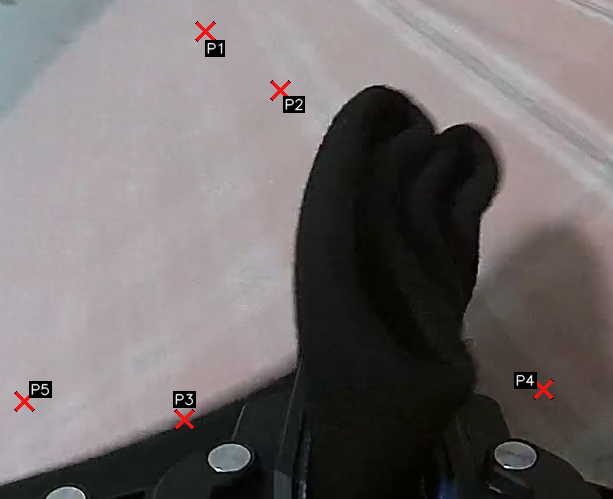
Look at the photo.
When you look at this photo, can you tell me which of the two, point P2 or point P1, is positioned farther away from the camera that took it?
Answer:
point P1
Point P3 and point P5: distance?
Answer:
around 188 mm
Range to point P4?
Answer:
around 159 mm
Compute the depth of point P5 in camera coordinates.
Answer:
around 354 mm
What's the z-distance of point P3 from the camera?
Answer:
around 250 mm
